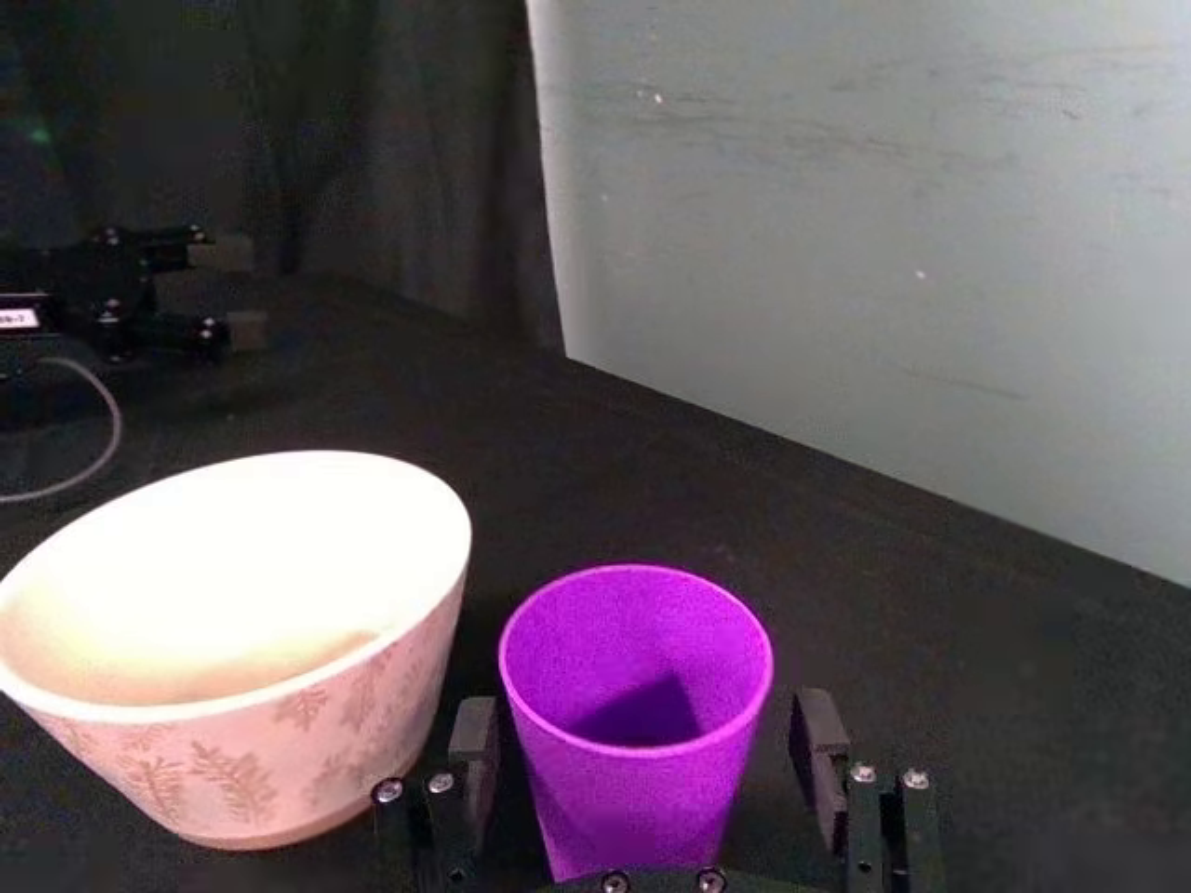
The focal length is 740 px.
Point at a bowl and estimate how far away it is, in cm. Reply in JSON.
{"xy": [242, 631], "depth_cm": 27.5}
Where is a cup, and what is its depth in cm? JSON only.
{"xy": [635, 707], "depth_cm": 22.2}
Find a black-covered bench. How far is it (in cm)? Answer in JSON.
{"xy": [873, 559], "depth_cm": 34.4}
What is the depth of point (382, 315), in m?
0.694
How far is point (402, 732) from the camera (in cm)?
21.4
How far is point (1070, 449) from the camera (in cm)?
60.4
